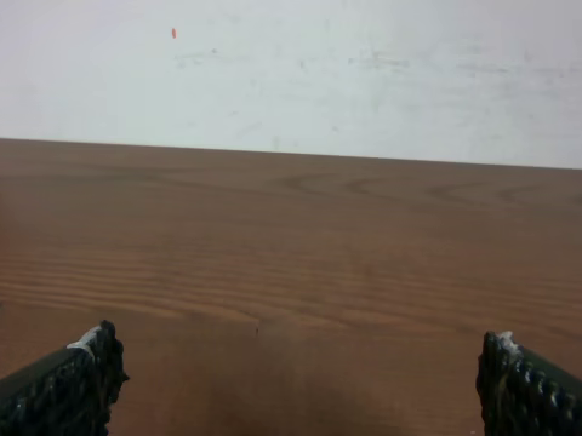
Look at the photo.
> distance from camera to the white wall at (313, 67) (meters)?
around 0.557 m
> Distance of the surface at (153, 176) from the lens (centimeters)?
around 54.6 cm
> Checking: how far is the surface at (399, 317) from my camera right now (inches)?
around 12.9 in
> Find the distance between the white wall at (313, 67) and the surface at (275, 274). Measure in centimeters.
around 32.7 cm
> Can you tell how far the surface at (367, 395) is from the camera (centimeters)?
around 26.7 cm
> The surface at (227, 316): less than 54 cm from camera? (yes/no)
yes
